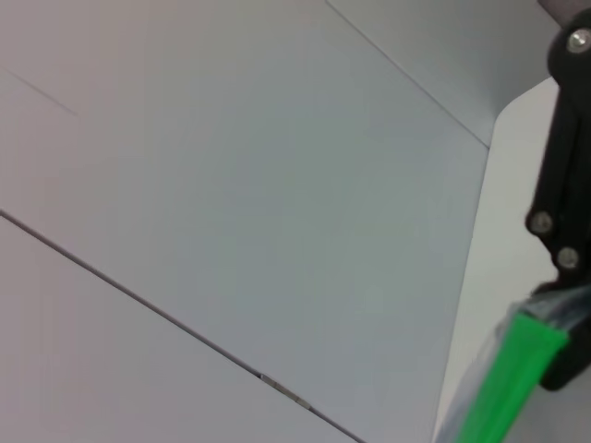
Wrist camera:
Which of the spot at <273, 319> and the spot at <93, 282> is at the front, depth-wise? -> spot at <93, 282>
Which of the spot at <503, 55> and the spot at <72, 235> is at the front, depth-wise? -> spot at <72, 235>
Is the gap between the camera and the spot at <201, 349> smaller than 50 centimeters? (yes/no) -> yes
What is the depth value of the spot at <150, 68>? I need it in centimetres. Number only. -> 43.0
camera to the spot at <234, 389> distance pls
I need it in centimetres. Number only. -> 38.2
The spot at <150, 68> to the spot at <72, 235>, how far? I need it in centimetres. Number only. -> 14.9
